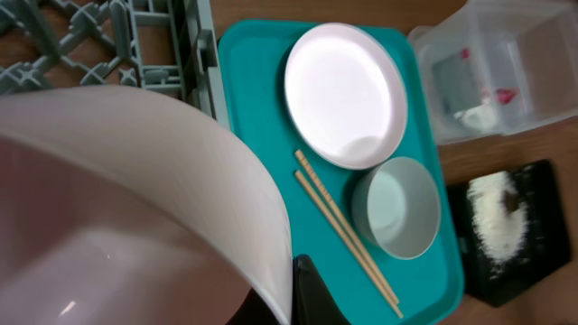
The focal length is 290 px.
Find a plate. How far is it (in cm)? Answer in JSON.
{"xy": [346, 98], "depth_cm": 38.2}
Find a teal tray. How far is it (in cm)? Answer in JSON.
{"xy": [257, 41], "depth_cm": 34.1}
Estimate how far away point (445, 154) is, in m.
0.466
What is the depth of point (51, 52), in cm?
24.3
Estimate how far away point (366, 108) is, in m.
0.395
